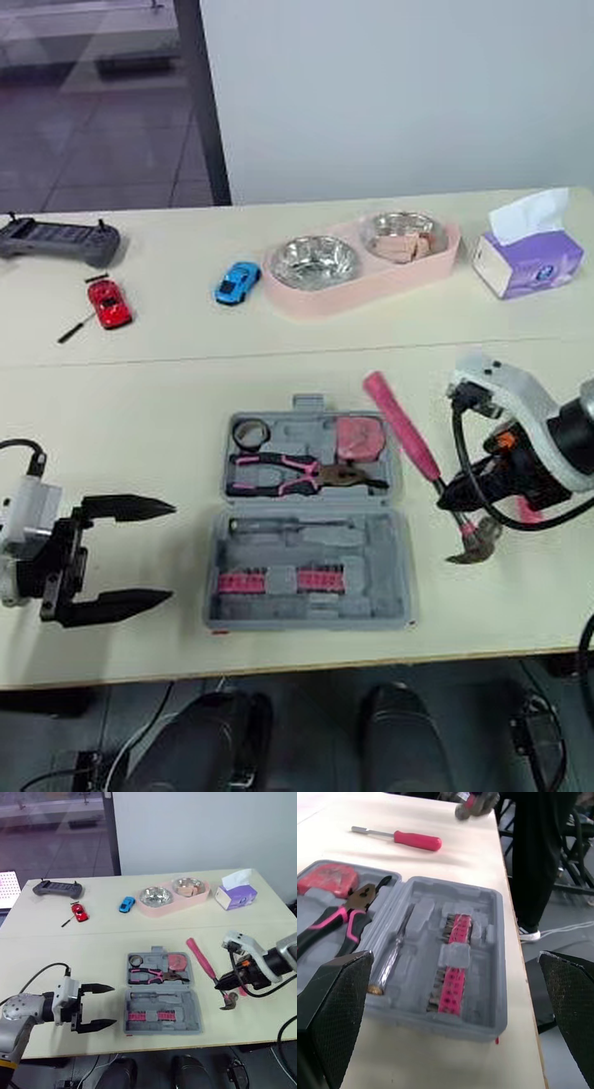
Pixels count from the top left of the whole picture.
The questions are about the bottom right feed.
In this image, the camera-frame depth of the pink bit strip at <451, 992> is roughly 19.5 cm.
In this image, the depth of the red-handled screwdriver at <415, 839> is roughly 42.0 cm.
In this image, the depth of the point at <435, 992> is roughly 19.7 cm.
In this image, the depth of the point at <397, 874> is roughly 31.0 cm.
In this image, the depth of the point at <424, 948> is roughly 23.4 cm.
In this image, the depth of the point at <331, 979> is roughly 6.7 cm.
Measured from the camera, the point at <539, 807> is 95.3 cm away.
